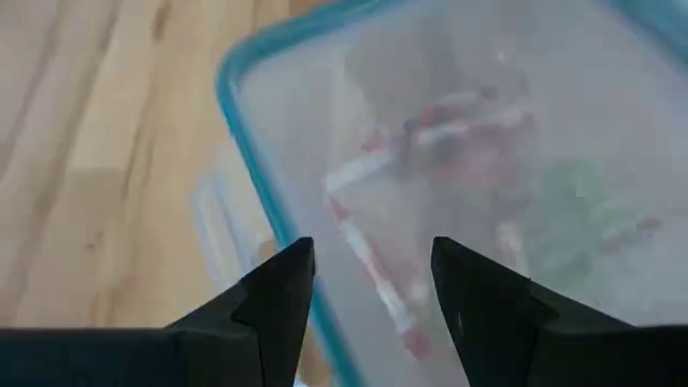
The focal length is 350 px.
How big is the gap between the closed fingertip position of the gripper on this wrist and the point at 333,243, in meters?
0.087

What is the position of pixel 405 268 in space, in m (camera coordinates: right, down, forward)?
(0.034, 0.040, 0.186)

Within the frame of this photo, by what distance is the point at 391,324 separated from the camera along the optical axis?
0.175 m

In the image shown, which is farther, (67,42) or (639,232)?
(67,42)

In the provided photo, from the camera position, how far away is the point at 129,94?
9.88 inches

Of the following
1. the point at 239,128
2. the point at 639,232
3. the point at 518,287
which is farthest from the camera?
the point at 239,128

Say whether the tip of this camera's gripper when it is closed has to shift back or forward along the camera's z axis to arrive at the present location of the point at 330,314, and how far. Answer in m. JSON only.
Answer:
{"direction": "forward", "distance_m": 0.070}

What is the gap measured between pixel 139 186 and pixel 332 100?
136 millimetres

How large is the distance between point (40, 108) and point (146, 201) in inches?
4.97

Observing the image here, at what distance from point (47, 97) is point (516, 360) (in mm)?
331

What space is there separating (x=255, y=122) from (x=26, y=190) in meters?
0.155

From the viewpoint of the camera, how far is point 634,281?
0.570 ft

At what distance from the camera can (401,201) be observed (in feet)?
0.660

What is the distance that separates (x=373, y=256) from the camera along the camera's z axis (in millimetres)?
190

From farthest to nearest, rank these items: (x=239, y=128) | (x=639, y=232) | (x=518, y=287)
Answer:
(x=239, y=128), (x=639, y=232), (x=518, y=287)

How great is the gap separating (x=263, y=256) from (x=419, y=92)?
144 mm

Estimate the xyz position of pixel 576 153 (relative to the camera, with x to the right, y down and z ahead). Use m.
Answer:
(0.140, -0.024, 0.205)

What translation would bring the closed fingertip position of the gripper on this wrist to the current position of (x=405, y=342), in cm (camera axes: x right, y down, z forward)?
(2.1, 5.5, 6.2)

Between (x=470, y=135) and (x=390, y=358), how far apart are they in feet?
0.449

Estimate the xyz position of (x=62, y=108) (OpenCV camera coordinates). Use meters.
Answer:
(-0.203, -0.062, 0.250)

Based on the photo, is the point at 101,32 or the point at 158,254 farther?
the point at 101,32

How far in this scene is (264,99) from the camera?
0.239 metres

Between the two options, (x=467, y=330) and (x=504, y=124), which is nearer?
(x=467, y=330)

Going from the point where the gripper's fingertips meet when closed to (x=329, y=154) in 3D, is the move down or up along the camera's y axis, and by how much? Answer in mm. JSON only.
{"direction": "up", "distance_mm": 43}

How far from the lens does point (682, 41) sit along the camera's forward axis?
0.759 feet

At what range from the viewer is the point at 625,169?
19.8cm

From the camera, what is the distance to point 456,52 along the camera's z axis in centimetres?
24.3
